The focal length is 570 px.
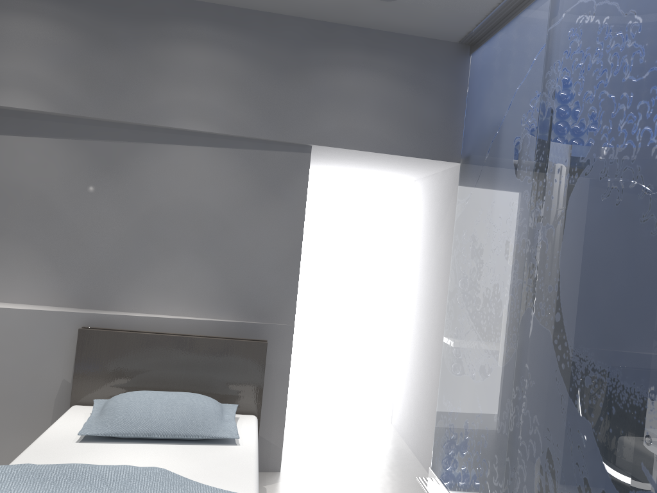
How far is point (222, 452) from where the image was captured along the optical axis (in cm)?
258

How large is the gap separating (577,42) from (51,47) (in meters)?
2.73

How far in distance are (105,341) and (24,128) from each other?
4.29 ft

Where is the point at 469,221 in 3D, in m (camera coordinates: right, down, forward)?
(0.82, -0.14, 3.32)

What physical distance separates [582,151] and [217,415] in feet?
6.63

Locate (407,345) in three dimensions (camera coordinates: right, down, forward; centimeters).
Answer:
(61, 77, 441)

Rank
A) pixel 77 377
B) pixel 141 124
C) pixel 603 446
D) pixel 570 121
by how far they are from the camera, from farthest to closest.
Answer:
pixel 141 124, pixel 77 377, pixel 570 121, pixel 603 446

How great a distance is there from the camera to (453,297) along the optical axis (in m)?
3.47

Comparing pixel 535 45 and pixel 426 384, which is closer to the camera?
pixel 535 45

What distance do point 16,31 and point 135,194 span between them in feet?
3.57

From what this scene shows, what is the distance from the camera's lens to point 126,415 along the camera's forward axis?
264 centimetres

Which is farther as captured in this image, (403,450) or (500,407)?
(403,450)

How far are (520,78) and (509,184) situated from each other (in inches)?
20.8

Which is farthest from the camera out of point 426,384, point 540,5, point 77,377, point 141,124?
point 426,384

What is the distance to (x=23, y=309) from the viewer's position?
3.10 meters

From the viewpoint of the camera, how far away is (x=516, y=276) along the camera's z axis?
8.74 feet

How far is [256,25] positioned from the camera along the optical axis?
337 centimetres

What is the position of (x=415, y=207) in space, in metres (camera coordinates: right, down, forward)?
(0.70, -0.32, 4.57)

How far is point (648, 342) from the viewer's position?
172cm

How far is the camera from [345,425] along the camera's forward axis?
449 cm

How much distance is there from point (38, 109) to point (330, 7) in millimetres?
1735

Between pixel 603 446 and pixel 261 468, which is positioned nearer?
pixel 603 446

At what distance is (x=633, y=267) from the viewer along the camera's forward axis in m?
1.82
